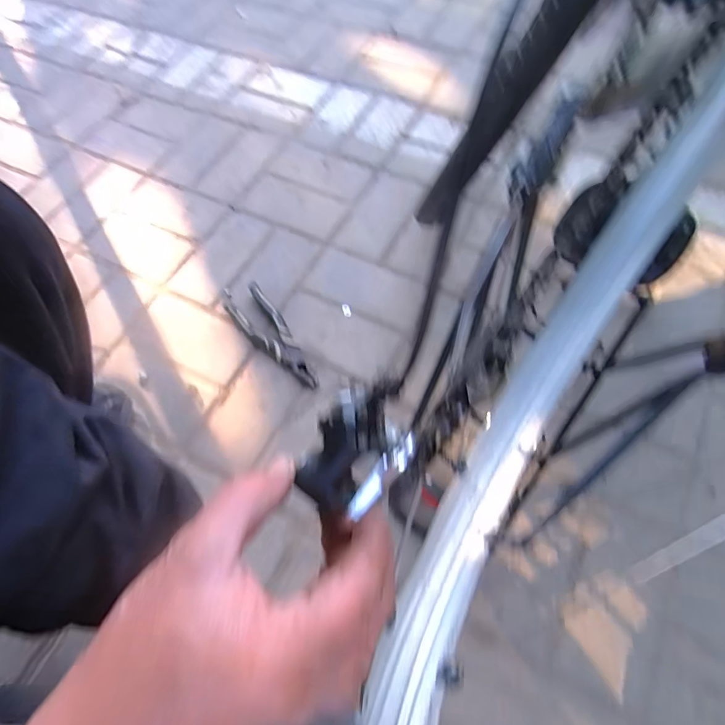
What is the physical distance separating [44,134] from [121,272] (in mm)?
419

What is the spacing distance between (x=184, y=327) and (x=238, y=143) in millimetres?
411

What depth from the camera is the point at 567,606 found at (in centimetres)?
47.5

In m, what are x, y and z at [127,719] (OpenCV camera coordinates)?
(-0.077, 0.117, 0.139)

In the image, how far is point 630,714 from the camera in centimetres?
42.8

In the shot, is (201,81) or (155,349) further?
(201,81)

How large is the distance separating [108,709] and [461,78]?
1128 mm

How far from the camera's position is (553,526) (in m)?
0.50

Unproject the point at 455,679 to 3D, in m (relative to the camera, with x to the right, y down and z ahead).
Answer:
(0.066, 0.225, 0.300)

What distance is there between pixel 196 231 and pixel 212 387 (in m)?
0.30

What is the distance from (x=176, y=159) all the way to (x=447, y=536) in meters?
0.83

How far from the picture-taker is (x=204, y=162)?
2.650ft

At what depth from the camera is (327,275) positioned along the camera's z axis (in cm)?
67.2

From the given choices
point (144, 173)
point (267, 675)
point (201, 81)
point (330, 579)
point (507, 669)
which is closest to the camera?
point (267, 675)

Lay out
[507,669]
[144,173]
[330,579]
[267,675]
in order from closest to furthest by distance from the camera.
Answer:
[267,675] → [330,579] → [507,669] → [144,173]

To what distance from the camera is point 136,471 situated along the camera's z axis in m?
0.26

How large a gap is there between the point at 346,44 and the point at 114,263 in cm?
69.2

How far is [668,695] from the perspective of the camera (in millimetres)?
434

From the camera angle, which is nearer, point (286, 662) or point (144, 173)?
point (286, 662)

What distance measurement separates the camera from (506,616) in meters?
0.47

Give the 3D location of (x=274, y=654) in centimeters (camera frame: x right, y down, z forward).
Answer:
(-2.9, 9.6, 13.9)

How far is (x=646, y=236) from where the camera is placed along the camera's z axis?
44.1cm
